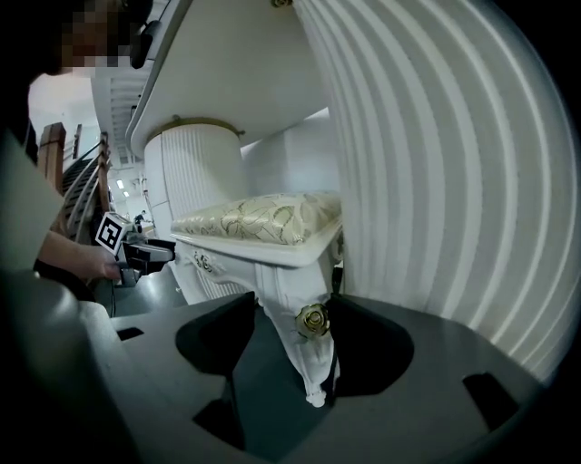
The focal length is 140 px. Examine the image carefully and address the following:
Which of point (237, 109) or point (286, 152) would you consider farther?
point (286, 152)

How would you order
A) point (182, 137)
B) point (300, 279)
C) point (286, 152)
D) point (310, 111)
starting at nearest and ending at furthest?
1. point (300, 279)
2. point (182, 137)
3. point (310, 111)
4. point (286, 152)

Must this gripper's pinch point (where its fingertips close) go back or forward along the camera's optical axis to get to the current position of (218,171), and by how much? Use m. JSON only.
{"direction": "forward", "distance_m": 0.290}

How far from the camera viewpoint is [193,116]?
0.936ft

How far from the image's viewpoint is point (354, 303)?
67 mm

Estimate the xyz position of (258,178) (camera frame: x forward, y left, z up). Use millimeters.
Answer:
(702, 176, 268)

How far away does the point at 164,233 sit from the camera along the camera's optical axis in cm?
33.0

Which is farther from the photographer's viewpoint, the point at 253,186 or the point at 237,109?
the point at 253,186

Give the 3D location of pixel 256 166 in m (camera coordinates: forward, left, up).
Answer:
(0.684, 0.184, 0.334)

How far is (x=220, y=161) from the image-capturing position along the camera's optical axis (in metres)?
0.395

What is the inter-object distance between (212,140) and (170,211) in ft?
0.841

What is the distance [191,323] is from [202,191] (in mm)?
432

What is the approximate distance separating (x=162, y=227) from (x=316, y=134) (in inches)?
25.07

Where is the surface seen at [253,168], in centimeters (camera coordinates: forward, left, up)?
(69.3, 20.2, 32.8)

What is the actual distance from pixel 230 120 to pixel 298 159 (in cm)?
31.4

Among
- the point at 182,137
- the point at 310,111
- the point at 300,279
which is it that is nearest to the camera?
the point at 300,279

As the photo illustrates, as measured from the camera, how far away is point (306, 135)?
507 millimetres

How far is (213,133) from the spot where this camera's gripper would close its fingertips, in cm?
49.9

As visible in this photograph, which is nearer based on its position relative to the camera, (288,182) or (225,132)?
(225,132)

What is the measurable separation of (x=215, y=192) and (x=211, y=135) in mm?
188

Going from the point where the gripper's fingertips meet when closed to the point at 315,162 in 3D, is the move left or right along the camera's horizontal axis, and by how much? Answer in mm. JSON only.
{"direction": "right", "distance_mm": 108}

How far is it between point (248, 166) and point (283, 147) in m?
0.240

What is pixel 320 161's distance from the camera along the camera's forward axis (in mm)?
519

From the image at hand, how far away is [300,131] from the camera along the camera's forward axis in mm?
514

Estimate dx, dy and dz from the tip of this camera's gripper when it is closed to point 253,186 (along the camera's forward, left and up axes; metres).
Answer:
(0.622, 0.200, 0.289)

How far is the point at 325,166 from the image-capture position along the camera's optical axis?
515mm

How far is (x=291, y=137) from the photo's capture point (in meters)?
0.540
